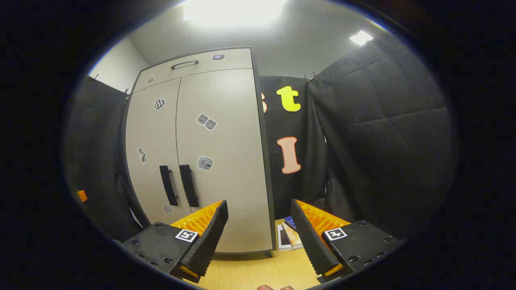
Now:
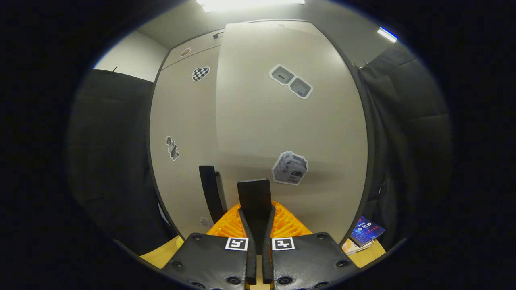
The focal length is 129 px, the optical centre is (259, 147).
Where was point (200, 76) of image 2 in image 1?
[159, 106]
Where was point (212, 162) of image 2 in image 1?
[167, 164]
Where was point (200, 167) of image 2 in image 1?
[160, 167]
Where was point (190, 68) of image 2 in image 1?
[153, 97]
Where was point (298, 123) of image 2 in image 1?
[211, 140]
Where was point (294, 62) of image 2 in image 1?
[215, 98]
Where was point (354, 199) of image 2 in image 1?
[260, 189]
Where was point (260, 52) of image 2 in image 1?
[196, 91]
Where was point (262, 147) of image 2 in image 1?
[192, 155]
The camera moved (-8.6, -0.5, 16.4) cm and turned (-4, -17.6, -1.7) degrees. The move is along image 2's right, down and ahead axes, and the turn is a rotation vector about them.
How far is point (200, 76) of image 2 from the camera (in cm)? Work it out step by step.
In image 1: (159, 106)
Lens distortion: too large to triangulate
Depth by eye ~ 24.1 cm
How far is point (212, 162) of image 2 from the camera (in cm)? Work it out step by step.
In image 1: (167, 164)
Lens distortion: too large to triangulate
Depth by eye ~ 25.2 cm
